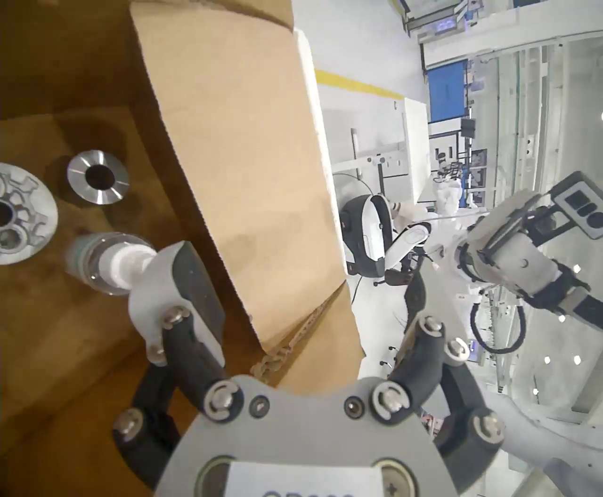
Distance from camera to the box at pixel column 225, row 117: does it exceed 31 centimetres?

No

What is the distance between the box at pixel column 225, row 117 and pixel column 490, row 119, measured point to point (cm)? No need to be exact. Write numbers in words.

Eight hundred twenty-six centimetres

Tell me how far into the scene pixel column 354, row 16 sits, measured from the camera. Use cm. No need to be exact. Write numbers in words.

Two hundred twenty-six centimetres

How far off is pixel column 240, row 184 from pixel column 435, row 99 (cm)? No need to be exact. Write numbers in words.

Eight hundred fifteen centimetres

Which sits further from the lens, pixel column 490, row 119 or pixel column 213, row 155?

Pixel column 490, row 119

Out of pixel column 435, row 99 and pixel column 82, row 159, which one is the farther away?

Pixel column 435, row 99

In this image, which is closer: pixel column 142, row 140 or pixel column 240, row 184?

Pixel column 240, row 184

